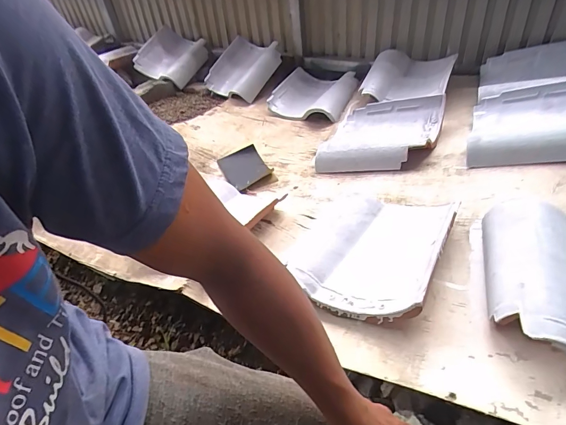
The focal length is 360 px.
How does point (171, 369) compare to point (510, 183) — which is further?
point (510, 183)

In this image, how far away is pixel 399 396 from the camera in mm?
588

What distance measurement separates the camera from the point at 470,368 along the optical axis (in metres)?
0.519

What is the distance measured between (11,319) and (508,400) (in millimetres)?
549

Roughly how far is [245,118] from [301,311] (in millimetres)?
1239

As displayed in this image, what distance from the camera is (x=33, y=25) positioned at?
17.3cm

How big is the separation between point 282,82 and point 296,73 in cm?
25.2

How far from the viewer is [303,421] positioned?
408 mm

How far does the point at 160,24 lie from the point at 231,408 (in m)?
2.353

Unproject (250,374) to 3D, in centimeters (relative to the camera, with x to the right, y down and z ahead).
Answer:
(-4.0, 19.8, 44.5)

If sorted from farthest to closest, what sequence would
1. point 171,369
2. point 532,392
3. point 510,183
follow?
point 510,183 > point 532,392 > point 171,369

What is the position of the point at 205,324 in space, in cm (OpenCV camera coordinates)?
(-17.1, 24.4, 79.9)

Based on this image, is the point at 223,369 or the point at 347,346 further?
the point at 347,346

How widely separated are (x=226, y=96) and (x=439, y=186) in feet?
3.644

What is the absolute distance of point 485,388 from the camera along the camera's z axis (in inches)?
19.25

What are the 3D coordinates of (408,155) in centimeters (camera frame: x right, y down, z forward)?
(33.4, -15.2, 96.6)

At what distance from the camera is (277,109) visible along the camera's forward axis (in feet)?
4.867

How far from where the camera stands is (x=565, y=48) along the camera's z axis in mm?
1085

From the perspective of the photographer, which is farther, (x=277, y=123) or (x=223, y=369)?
(x=277, y=123)

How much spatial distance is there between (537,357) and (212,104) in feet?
5.055

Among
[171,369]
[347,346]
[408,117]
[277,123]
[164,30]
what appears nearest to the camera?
[171,369]

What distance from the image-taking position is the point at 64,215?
0.225 m

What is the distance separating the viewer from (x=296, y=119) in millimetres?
1407
